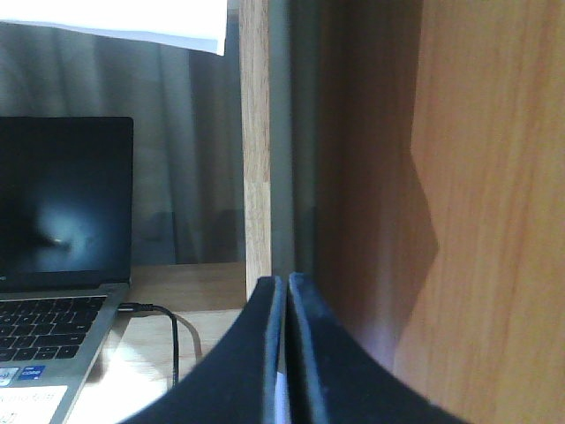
1. What is the projected distance from the fingertips to the paper near <24, 405> along the approach direction, in inches?
About 6.6 inches.
2. To center the paper near <24, 405> on the gripper's axis, what sideways and vertical motion is required, in inches?
8.1 inches to the left and 8.3 inches down to line up with the paper near <24, 405>.
